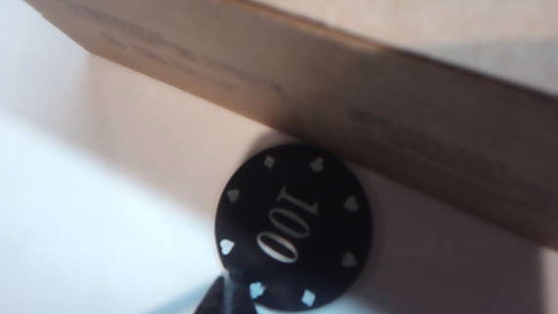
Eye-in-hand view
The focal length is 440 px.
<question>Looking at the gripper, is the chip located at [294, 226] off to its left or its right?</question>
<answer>Hmm, right.</answer>
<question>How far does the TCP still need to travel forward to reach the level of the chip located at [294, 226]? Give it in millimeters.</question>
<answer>Roughly 10 millimeters ahead of the tips.</answer>
